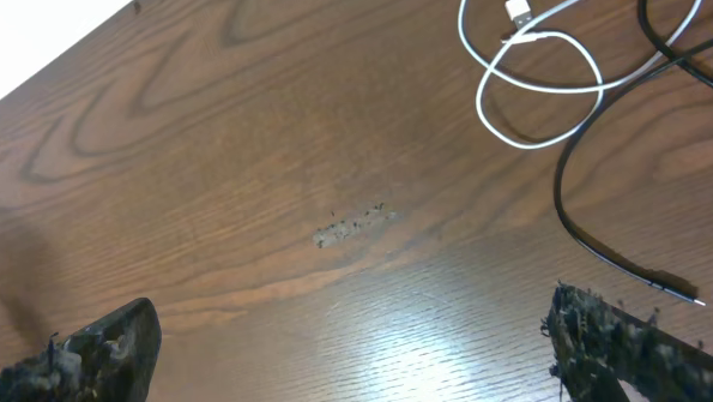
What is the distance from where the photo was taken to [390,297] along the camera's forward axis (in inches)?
13.67

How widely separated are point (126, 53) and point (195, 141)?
132mm

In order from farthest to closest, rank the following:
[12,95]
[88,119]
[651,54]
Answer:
[12,95] > [88,119] > [651,54]

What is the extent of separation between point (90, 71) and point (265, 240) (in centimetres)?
28.7

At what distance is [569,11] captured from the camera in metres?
0.287

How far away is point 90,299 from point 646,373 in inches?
21.54

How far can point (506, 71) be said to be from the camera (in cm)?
30.3

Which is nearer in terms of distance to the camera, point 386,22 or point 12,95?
point 386,22

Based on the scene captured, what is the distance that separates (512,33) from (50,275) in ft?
1.906

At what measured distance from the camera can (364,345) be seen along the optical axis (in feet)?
1.177

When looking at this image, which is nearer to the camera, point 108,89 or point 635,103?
point 635,103

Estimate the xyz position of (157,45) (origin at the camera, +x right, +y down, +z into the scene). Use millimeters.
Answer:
(-209, -164, 396)

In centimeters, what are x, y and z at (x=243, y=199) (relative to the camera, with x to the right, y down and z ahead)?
(-11.2, -0.1, 38.2)

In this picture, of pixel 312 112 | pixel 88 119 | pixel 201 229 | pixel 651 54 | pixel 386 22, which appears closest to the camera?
pixel 651 54

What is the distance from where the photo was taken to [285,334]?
1.254 ft

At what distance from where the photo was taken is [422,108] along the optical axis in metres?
0.324

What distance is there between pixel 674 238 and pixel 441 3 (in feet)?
0.803

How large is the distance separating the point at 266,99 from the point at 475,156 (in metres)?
0.197

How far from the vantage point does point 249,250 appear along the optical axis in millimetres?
386

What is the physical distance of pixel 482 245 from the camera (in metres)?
0.320

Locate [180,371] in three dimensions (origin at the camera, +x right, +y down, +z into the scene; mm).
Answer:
(-196, 190, 427)

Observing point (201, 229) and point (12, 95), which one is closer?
point (201, 229)

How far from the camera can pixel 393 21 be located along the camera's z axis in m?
0.324
